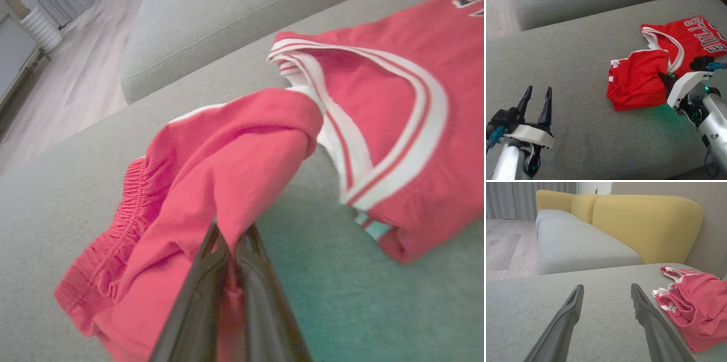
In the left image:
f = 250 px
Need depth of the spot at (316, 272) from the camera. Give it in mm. 148 millimeters
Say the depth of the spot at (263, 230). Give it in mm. 173 millimeters
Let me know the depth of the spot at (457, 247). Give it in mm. 131 millimeters
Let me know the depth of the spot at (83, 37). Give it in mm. 2409 millimeters
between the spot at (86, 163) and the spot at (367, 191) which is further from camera the spot at (86, 163)
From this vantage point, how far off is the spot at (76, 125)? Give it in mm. 1373 millimeters
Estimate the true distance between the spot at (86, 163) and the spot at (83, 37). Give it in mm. 2838 millimeters
